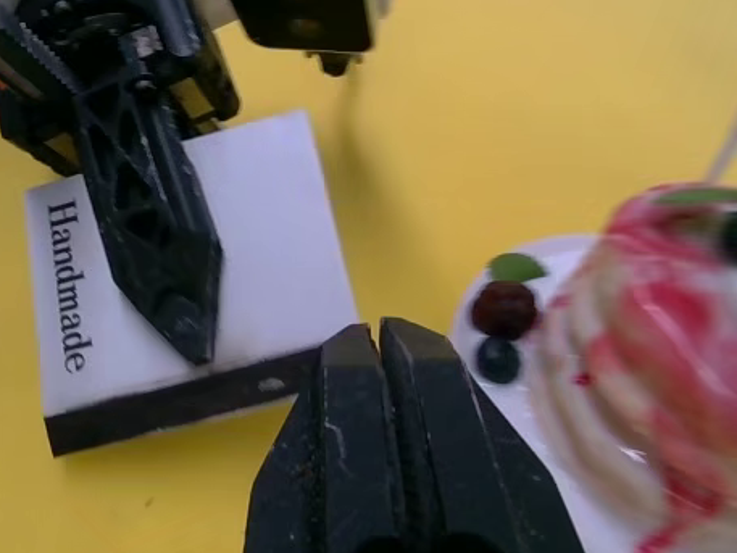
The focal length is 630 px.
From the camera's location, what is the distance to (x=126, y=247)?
0.476 feet

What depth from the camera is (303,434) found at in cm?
7.2

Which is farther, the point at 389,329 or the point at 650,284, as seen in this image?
the point at 650,284

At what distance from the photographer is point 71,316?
15.3cm

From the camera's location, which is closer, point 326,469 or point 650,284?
point 326,469

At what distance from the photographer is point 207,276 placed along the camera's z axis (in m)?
0.146

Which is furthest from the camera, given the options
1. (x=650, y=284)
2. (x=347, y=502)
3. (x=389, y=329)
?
(x=650, y=284)

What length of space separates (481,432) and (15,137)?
141mm

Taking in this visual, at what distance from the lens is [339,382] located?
0.243 ft

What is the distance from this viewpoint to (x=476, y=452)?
0.217 ft

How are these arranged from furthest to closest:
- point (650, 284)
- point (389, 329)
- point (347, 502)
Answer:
point (650, 284) > point (389, 329) > point (347, 502)

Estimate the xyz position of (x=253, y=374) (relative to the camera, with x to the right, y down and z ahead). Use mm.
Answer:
(-28, 24, 151)

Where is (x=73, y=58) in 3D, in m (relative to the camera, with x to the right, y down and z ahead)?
(-0.076, -0.056, 0.157)

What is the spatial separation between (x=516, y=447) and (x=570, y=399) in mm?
105

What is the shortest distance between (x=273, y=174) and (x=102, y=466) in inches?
3.46

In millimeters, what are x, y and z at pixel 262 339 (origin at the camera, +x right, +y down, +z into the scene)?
(-26, 15, 151)

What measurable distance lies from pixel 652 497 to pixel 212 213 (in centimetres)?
13.0

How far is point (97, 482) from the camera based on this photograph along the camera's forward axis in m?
0.156

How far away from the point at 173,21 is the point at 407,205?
0.385 ft

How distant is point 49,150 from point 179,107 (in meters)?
0.036

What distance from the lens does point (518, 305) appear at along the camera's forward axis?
0.195 metres

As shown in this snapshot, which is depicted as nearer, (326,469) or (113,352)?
(326,469)

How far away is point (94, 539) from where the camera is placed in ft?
0.493
